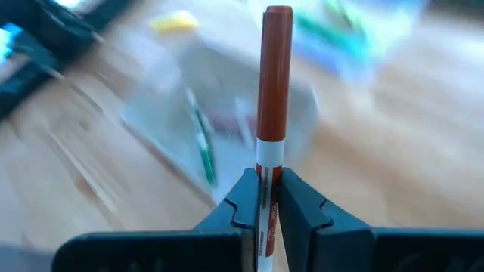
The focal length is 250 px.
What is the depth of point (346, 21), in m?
0.35
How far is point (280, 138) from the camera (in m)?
0.10
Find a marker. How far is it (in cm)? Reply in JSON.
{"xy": [277, 14], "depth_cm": 8.1}
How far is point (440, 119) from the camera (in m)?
0.27
